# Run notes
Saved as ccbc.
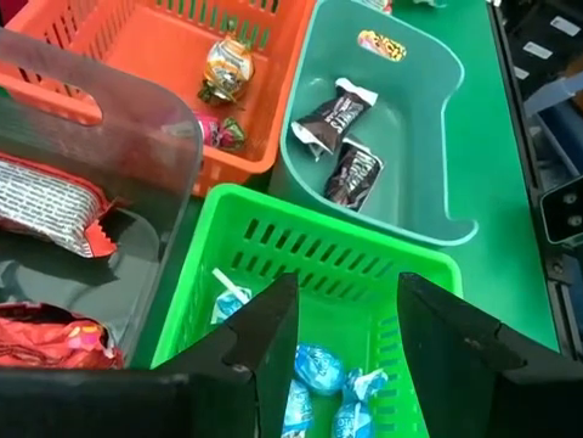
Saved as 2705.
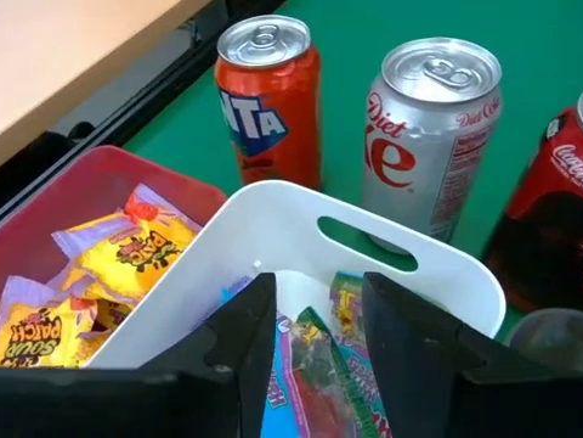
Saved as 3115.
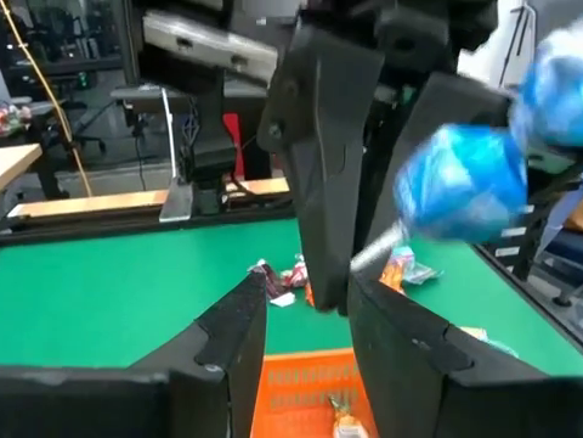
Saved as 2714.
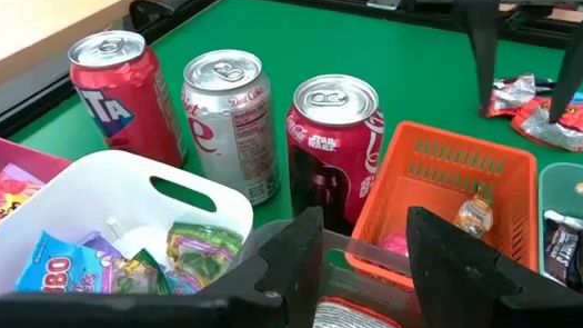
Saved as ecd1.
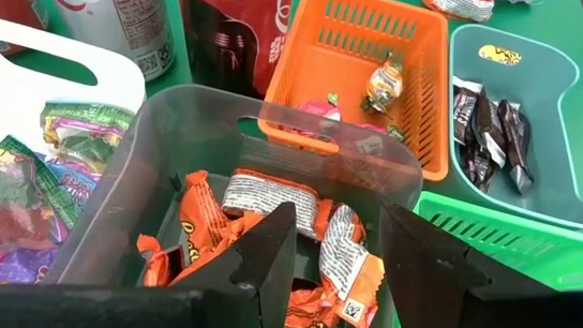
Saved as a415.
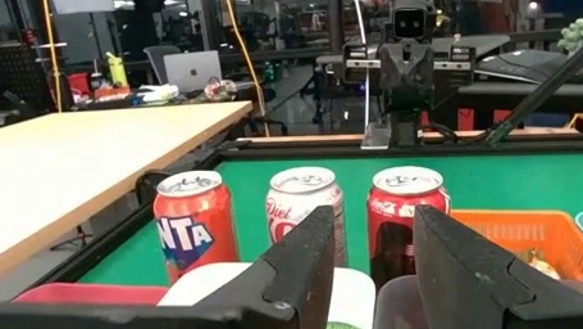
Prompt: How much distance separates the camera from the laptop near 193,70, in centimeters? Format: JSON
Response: {"value_cm": 243.9}

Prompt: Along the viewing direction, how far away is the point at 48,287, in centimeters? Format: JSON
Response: {"value_cm": 33.9}

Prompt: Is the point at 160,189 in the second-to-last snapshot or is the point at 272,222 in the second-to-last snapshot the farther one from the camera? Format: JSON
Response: {"value": "point at 160,189 in the second-to-last snapshot"}

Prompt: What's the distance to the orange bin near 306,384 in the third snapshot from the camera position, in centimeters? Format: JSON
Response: {"value_cm": 33.5}

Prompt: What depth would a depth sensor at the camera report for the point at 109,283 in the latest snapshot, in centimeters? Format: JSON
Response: {"value_cm": 46.1}

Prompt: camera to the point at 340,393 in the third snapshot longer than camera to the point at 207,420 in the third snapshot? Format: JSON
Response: {"value": true}

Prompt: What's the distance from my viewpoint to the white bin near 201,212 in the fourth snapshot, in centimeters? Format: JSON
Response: {"value_cm": 26.0}

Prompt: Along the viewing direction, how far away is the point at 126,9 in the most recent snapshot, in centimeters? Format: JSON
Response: {"value_cm": 363.7}

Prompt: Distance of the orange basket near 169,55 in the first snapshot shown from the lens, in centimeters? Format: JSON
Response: {"value_cm": 24.8}

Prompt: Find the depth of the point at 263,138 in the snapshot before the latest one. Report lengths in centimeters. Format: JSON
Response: {"value_cm": 20.1}

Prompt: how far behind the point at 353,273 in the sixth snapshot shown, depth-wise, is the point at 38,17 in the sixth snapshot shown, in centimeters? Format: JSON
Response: {"value_cm": 302.3}

